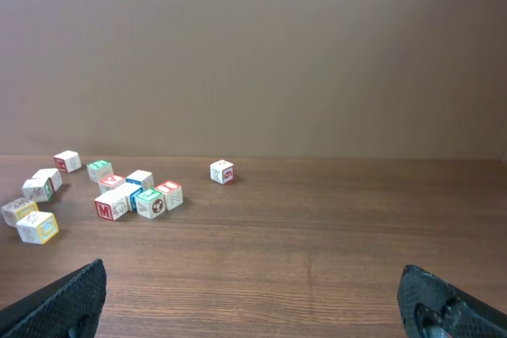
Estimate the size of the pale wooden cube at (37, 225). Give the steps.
True span ≈ 4.3 cm
Edge pixels: (32, 212), (43, 242)
Span in the image = √((43 - 32)² + (242 - 212)²) = 32 px
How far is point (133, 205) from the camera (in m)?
0.448
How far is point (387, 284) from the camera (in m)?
0.330
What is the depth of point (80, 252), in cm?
37.2
